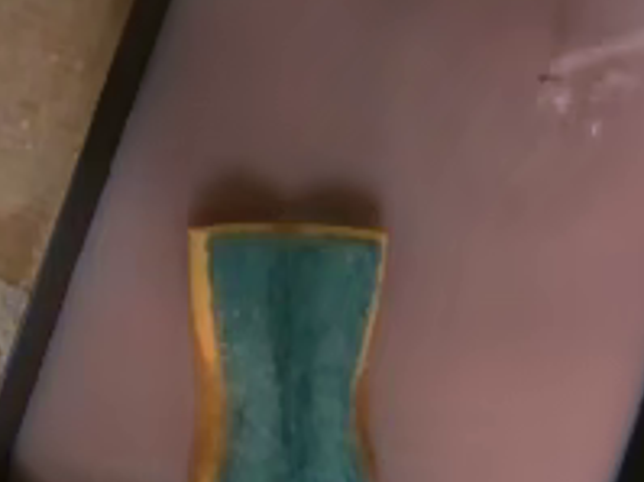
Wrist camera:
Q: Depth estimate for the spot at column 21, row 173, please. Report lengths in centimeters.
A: 29.2 centimeters
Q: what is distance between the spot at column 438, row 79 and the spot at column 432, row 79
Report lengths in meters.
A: 0.002 meters
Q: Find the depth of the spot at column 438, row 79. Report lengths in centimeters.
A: 31.4 centimeters
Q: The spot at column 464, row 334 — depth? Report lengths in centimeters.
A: 31.3 centimeters
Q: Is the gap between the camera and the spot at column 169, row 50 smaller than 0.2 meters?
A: nope
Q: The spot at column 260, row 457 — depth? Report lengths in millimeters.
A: 275 millimeters
